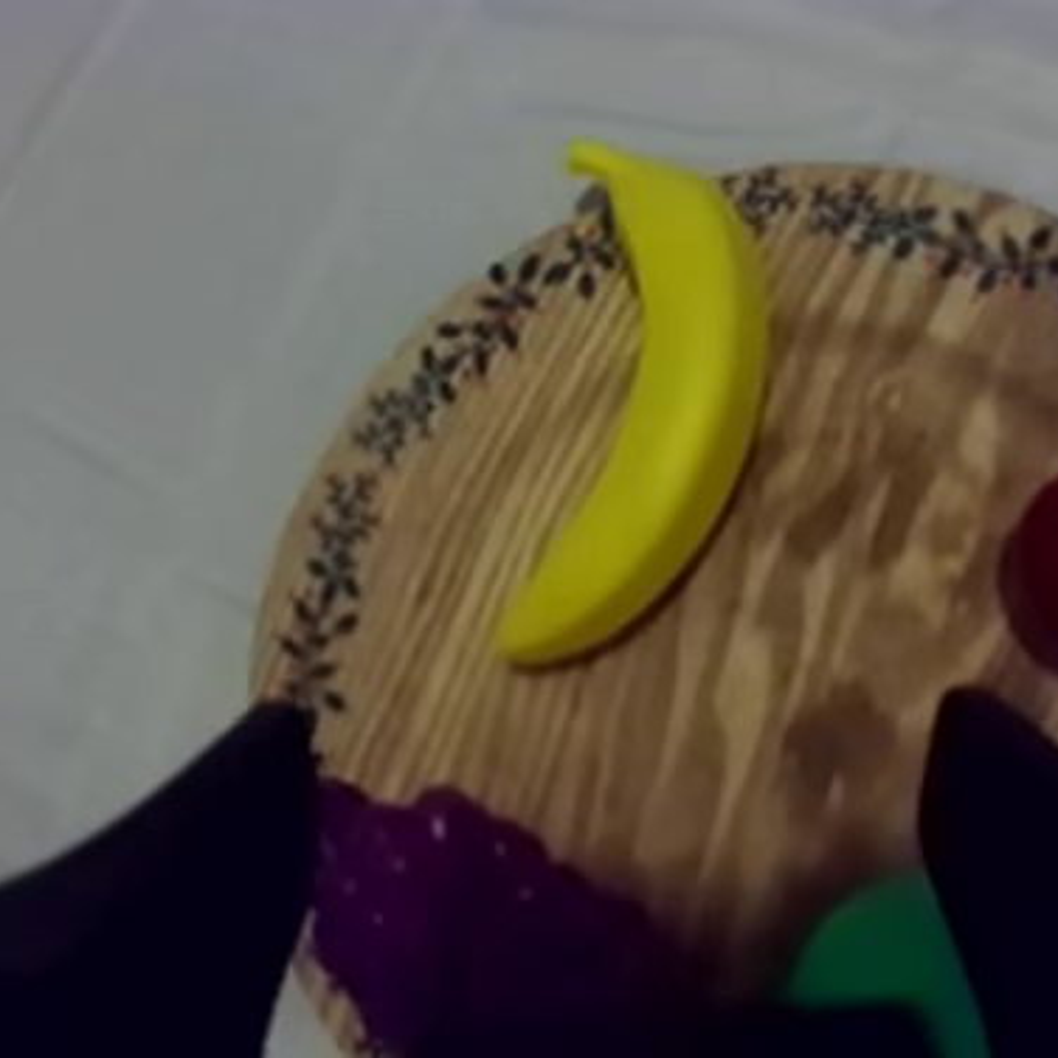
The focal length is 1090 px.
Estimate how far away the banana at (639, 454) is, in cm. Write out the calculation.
Actual span ≈ 13.4 cm
Edge pixels: (613, 634), (681, 169)
Span in the image = √((681 − 613)² + (634 − 169)²) = 470 px
Depth = focal length × actual span ÷ span in the image = 1090 × 13.4 ÷ 470 = 31.1 cm
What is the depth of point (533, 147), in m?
0.38
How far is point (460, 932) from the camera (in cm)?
26.3
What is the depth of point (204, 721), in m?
0.36
